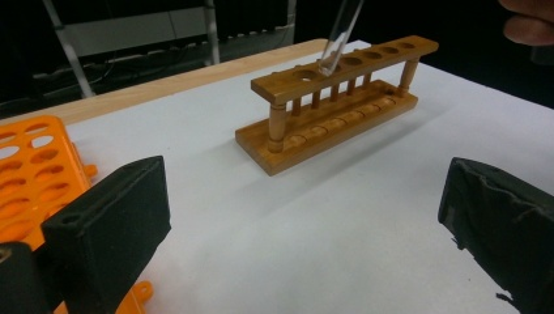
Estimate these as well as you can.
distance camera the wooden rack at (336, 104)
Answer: About 351 millimeters
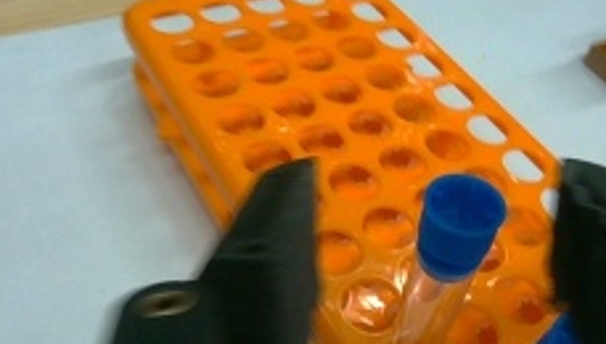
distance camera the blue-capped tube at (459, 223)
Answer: About 103 millimeters
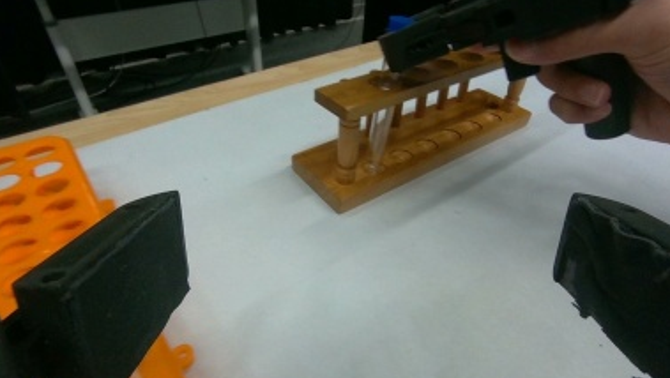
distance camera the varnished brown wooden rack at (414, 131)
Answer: About 349 millimeters
